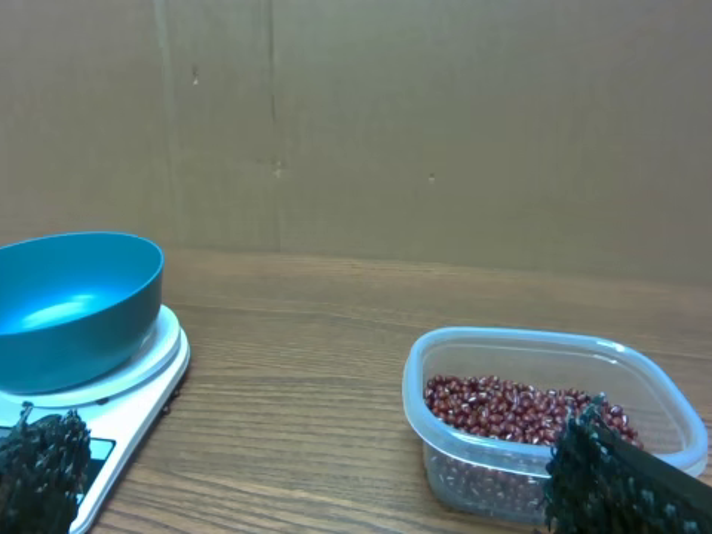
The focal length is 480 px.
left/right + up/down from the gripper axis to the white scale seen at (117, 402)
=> Left 150 mm, then down 164 mm
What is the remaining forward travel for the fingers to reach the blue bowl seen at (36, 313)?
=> 285 mm
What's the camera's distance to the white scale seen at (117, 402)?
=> 347 mm
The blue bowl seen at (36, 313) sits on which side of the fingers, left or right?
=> Left
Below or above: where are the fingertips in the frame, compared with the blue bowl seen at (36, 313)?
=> Below
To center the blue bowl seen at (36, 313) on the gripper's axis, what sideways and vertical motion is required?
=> Left 251 mm, then down 139 mm
